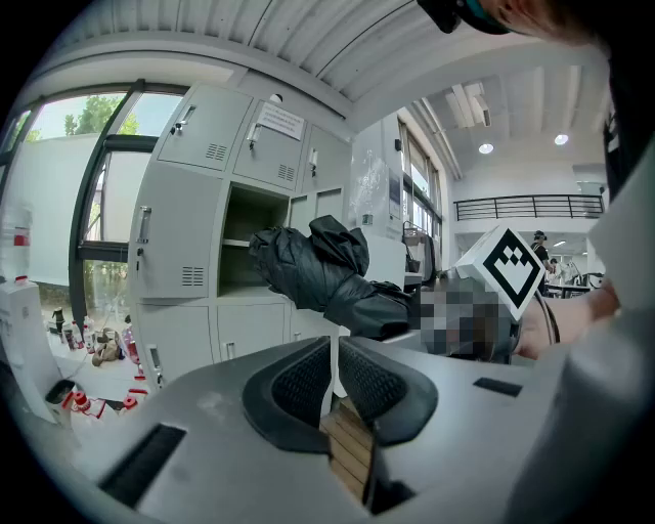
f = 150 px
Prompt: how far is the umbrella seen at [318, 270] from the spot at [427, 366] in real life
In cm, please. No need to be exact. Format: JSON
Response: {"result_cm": 14}

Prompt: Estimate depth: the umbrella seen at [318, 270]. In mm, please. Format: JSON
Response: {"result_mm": 174}

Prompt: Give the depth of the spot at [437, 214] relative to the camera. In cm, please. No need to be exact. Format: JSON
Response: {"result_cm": 430}

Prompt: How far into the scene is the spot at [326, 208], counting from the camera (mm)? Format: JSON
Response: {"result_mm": 527}

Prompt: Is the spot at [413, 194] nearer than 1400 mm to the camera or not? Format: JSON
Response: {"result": false}

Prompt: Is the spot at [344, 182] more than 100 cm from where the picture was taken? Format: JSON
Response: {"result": false}

